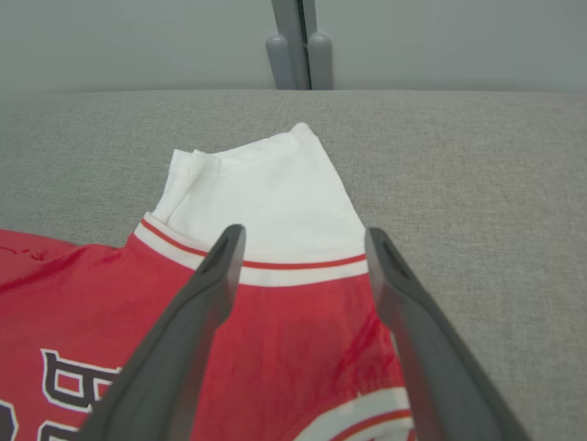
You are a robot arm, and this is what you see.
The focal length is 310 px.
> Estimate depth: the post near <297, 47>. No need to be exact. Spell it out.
Twenty inches.
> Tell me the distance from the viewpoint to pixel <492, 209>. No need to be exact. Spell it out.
Seven inches.
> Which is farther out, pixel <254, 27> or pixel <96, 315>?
Pixel <254, 27>.
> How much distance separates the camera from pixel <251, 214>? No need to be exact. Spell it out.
Eight inches.
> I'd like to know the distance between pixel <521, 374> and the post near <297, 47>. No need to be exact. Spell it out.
Twenty-one inches.
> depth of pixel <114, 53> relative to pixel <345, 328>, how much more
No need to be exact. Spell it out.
Sixteen inches.
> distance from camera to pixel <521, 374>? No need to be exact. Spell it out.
Six inches.
